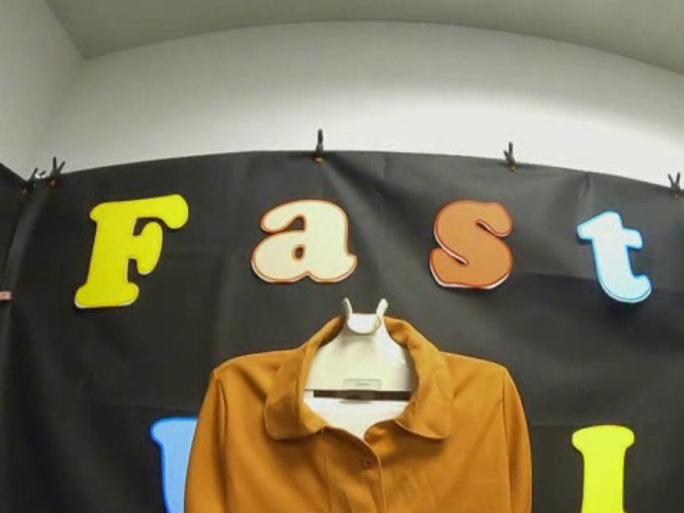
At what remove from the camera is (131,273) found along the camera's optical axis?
1083 mm

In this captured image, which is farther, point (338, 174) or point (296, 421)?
point (338, 174)

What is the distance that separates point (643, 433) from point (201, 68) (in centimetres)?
237.4

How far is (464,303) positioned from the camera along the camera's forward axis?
41.51 inches

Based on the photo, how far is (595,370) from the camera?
3.211 feet

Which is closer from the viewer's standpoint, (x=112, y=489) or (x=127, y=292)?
(x=112, y=489)

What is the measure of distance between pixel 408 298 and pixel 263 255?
353mm

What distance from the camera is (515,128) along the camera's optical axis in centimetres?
181.4

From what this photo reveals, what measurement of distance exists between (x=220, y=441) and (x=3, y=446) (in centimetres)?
81.5

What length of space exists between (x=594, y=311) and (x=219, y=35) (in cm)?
229.0

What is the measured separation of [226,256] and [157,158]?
0.47 m

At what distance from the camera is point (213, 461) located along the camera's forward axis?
514 mm

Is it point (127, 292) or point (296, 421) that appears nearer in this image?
point (296, 421)

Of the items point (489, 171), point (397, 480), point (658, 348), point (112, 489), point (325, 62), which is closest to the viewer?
point (397, 480)

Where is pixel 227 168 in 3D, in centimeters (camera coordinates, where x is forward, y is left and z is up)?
(123.3, 30.6, 28.1)

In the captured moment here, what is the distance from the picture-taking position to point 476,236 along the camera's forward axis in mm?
1127

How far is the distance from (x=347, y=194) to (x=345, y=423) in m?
0.78

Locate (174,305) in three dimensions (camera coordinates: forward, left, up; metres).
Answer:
(1.042, 0.388, -0.111)

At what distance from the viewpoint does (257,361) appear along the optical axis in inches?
22.79

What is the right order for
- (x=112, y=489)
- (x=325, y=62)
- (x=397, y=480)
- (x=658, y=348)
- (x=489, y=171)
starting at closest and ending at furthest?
(x=397, y=480) → (x=112, y=489) → (x=658, y=348) → (x=489, y=171) → (x=325, y=62)

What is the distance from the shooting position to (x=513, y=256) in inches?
43.51

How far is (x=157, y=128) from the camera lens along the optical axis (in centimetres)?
182.7

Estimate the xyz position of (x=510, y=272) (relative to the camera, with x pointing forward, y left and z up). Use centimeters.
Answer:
(108.5, -40.2, -3.2)
